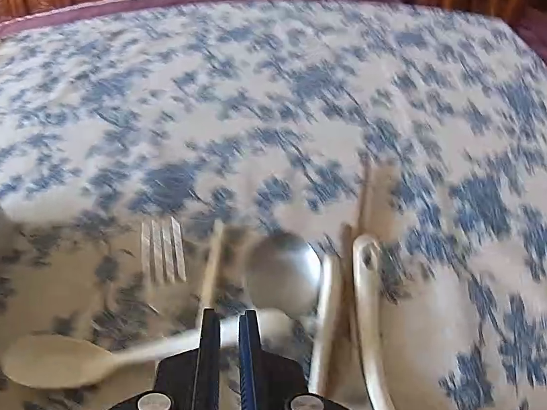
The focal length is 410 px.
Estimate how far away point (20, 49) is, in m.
0.625
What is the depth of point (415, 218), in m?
0.256
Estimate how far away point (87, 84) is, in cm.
45.8
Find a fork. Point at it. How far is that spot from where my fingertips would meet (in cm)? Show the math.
Where the fingertips would meet: at (231, 336), depth ~ 12.9 cm
Fork: at (161, 237), depth ~ 27.1 cm
Forward = object depth - fingertip depth = 27.1 - 12.9 = 14.2 cm
Right of the fingertips ~ -4.5 cm
Down from the fingertips ~ -2.7 cm
Straight-line distance = sqrt(forward**2 + right**2 + down**2) = sqrt(14.2**2 + (-4.5)**2 + (-2.7)**2) = 15.1 cm
